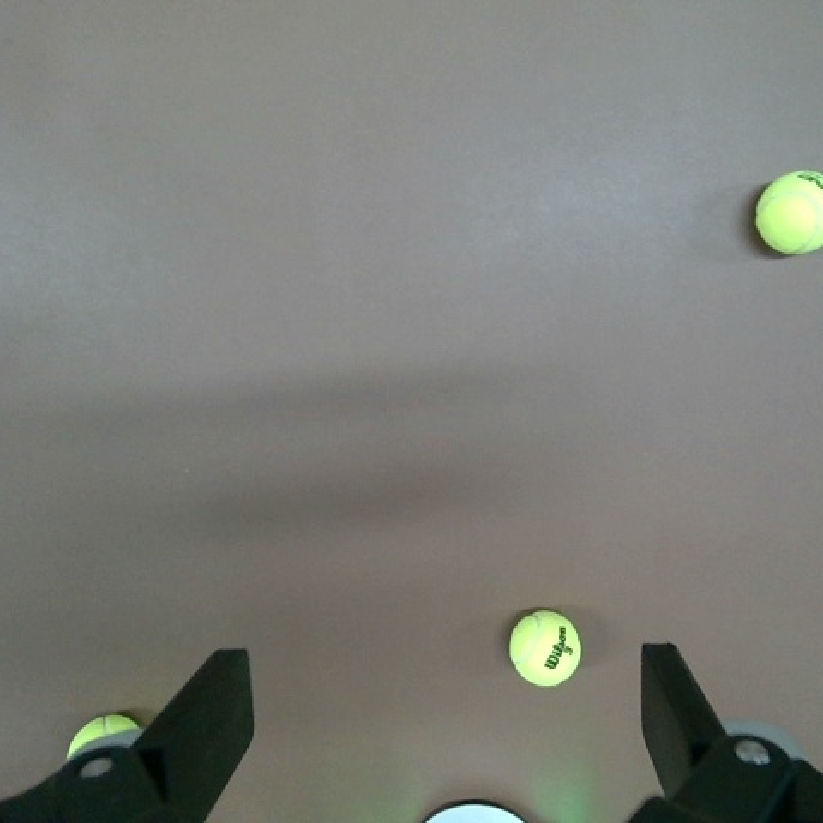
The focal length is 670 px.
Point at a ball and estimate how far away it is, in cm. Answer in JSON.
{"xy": [801, 206], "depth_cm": 52.9}
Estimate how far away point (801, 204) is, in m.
0.528
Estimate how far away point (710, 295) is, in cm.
59.9
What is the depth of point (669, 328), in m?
0.605
